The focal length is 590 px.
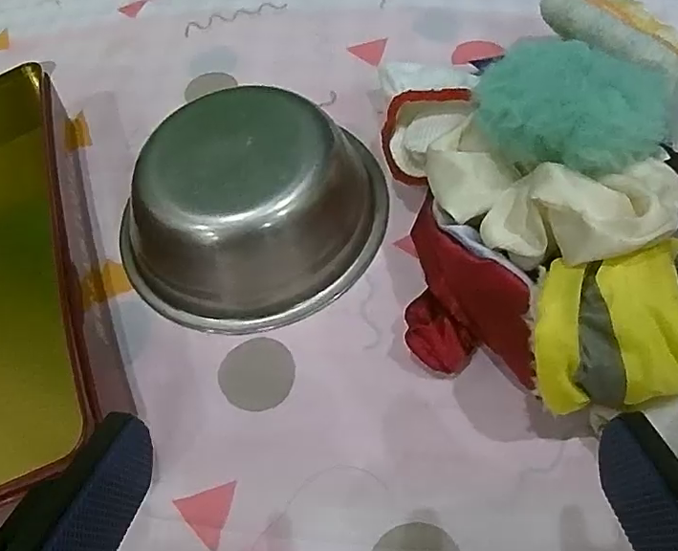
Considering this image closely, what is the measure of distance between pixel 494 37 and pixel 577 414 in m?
0.237

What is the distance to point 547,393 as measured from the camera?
0.174 meters

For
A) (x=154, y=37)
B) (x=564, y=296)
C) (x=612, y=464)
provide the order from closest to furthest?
(x=612, y=464)
(x=564, y=296)
(x=154, y=37)

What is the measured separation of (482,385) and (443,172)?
83 mm

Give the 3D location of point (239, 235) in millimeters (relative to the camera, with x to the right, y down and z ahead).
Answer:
(-39, -15, 229)

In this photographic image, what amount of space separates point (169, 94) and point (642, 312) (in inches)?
11.16

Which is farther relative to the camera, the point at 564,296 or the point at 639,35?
the point at 639,35

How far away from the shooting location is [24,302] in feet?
0.861

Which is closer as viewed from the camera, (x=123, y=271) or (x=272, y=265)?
(x=272, y=265)

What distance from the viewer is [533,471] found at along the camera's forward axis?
20.3 cm

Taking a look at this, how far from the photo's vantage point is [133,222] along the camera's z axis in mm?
256

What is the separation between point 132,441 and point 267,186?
5.74 inches

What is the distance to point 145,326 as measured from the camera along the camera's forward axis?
0.252 metres

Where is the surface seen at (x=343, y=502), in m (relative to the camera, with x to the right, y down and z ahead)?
(0.001, 0.082, 0.203)

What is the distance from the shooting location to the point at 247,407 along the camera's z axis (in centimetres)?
22.8

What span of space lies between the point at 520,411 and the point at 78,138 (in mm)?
282

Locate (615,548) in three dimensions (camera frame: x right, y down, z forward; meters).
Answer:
(0.099, 0.102, 0.183)

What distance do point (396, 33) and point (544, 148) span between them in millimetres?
196

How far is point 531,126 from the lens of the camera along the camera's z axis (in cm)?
18.1

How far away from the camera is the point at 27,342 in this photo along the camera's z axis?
0.824ft

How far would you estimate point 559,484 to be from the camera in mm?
199

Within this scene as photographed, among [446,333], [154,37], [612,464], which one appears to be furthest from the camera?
[154,37]

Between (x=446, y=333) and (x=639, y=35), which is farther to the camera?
(x=639, y=35)
